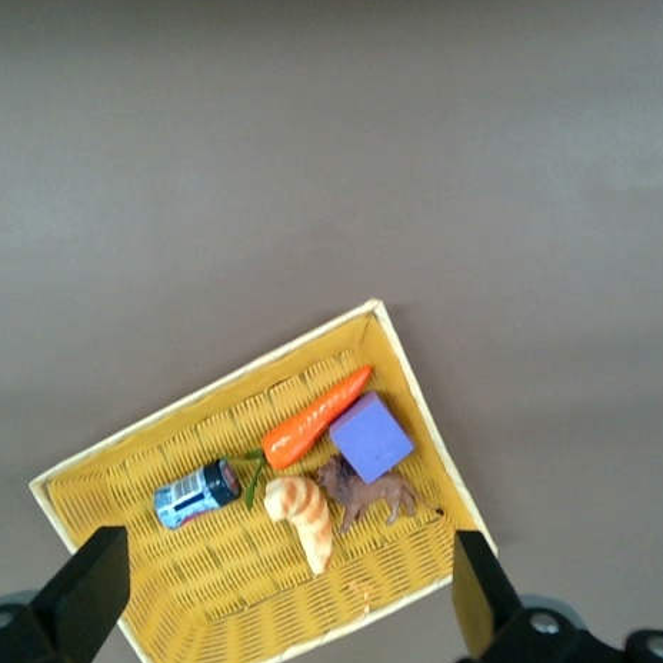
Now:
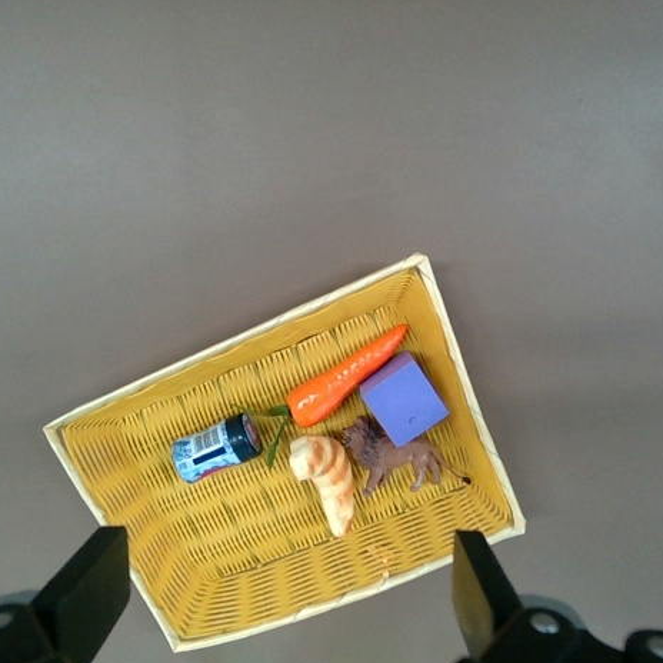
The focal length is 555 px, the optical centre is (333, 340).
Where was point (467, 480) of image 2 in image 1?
[441, 512]
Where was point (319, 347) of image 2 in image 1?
[290, 391]
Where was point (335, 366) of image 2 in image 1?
[305, 408]
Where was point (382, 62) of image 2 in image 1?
[331, 124]
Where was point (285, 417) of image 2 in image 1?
[261, 460]
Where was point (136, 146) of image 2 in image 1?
[108, 214]
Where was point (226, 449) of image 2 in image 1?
[205, 494]
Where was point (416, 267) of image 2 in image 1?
[372, 312]
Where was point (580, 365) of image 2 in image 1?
[541, 393]
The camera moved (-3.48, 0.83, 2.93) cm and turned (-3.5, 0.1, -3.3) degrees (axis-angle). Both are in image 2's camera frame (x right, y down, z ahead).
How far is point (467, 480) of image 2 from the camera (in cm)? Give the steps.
In image 1: (441, 512)
Lens distortion: small
Corrected for the turn = (441, 512) rotated by (3.5, -0.1, 3.3) degrees = (429, 481)
Shift in x = 429 − 467 = -38 px
Pixels from centre = 429 − 333 = 96 px
Depth = (focal length × move right − pixels from centre × move ahead) / shift = (555 × (-3.48) − 96 × 2.93) / (-38) = (-1931.4 − 281.28) / (-38) = -2212.68 / (-38) = 58.2 cm
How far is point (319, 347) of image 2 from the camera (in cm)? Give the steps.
In image 1: (290, 391)
Lens distortion: small
Corrected for the turn = (290, 391) rotated by (3.5, -0.1, 3.3) degrees = (287, 354)
Shift in x = 287 − 319 = -32 px
Pixels from centre = 287 − 333 = -46 px
Depth = (focal length × move right − pixels from centre × move ahead) / shift = (555 × (-3.48) − (-46) × 2.93) / (-32) = (-1931.4 − (-134.78)) / (-32) = -1796.62 / (-32) = 56.1 cm
